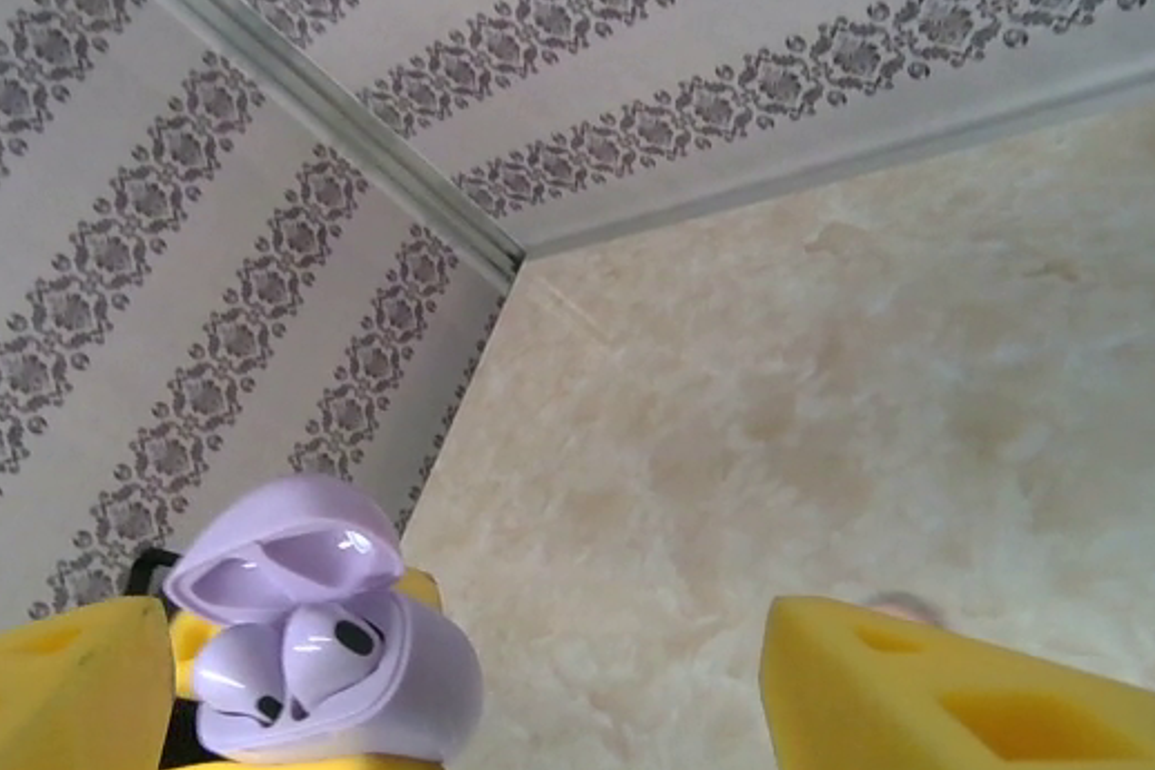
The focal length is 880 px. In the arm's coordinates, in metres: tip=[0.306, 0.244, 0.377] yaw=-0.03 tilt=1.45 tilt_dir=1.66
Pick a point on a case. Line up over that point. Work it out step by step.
Case: at (413, 684)
Spot straight below the gripper: below the image
Gap right in the image ≈ -0.029 m
Gap up in the image ≈ 0.015 m
Image right, in the arm's axes = (cos(yaw), sin(yaw)) = (cos(-0.03), sin(-0.03)) = (1.000, -0.030)
Image up, in the arm's axes = (-sin(yaw), cos(yaw)) = (0.030, 1.000)
Move = gap right × image right + gap up × image up = -0.029 × (1.000, -0.030) + 0.015 × (0.030, 1.000) = (-0.029, 0.016) m
Goal = tip + move = (0.306, 0.244) + (-0.029, 0.016) = (0.277, 0.260) m
Length of the move = √((-0.029)² + 0.016²) = 0.033 m
Lined up before moving (within 0.02 m)? 0.033 ≥ 0.02, so no
